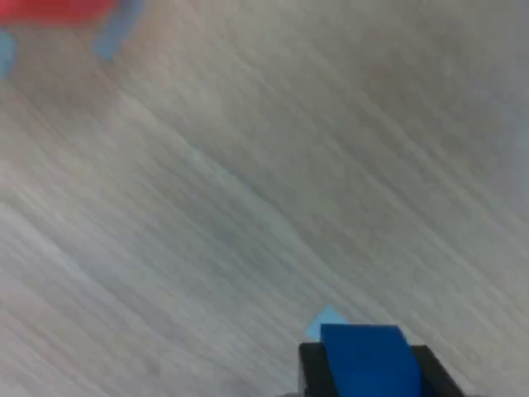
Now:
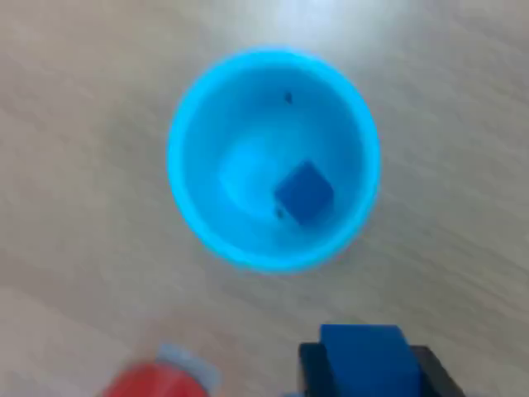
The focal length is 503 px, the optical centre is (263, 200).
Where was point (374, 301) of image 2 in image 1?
out of view
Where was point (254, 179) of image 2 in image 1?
out of view
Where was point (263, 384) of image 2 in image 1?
out of view
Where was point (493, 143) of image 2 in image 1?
out of view
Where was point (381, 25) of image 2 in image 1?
out of view
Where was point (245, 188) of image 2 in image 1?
out of view
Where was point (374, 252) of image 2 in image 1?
out of view
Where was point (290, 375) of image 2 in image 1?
out of view
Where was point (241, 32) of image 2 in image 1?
out of view
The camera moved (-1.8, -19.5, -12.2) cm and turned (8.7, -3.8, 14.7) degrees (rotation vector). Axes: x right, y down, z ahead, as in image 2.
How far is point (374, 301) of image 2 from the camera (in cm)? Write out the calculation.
In image 1: out of view, so can't triangulate
Estimated depth ≈ 31.1 cm
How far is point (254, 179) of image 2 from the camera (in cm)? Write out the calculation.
In image 1: out of view, so can't triangulate
Estimated depth ≈ 30.6 cm
